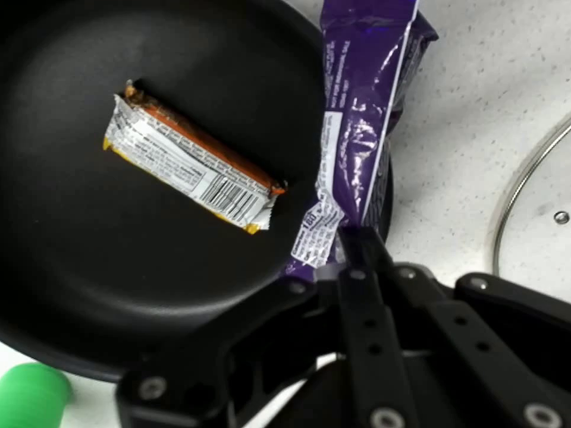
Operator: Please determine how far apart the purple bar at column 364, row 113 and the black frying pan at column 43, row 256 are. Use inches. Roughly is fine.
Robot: 11
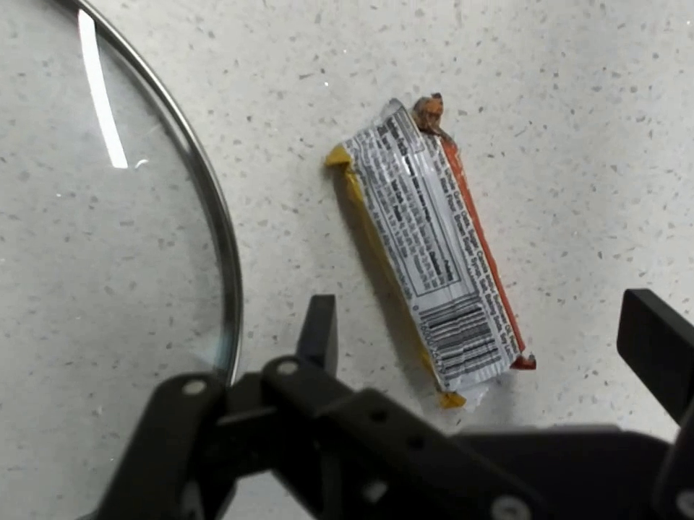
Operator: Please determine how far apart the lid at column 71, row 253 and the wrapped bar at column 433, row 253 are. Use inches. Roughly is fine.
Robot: 6
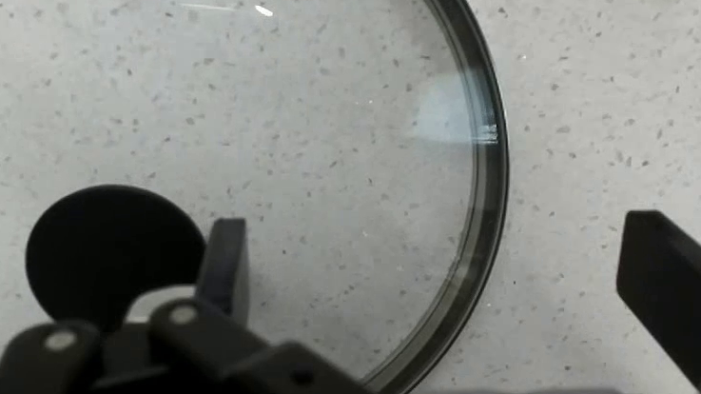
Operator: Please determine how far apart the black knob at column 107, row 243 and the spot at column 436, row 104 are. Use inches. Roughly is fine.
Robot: 5
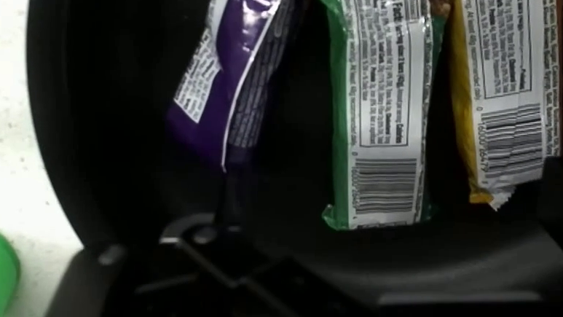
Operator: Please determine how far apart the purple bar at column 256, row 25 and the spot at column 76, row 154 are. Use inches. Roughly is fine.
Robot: 3
